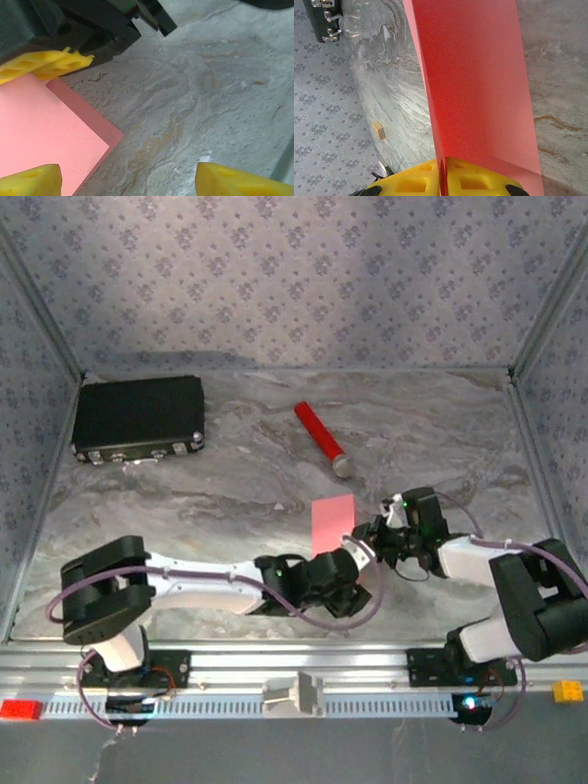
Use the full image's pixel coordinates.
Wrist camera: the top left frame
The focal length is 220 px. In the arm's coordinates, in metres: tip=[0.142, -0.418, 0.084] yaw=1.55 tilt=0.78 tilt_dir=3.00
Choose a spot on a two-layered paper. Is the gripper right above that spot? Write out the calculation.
Two-layered paper: at (5, 127)
Where the gripper would land: (116, 172)
Gap right in the image ≈ -0.067 m
Gap up in the image ≈ 0.025 m
Image right, in the arm's axes = (cos(yaw), sin(yaw)) = (cos(1.55), sin(1.55)) = (0.021, 1.000)
Image up, in the arm's axes = (-sin(yaw), cos(yaw)) = (-1.000, 0.021)
Move = gap right * image right + gap up * image up = -0.067 * (0.021, 1.000) + 0.025 * (-1.000, 0.021) = (-0.026, -0.066) m
New position = tip + move = (0.142, -0.418) + (-0.026, -0.066) = (0.116, -0.484) m
Length of the move = sqrt((-0.026)^2 + (-0.066)^2) = 0.071 m
Lined up (within 0.02 m)? 0.071 >= 0.02, so no
